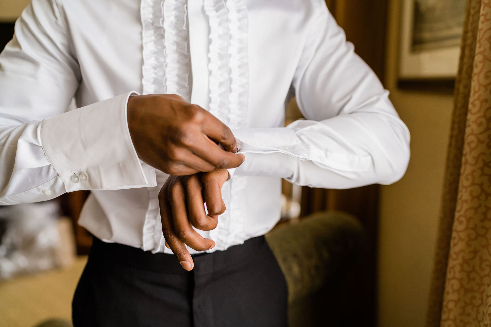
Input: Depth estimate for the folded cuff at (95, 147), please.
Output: 48.6cm
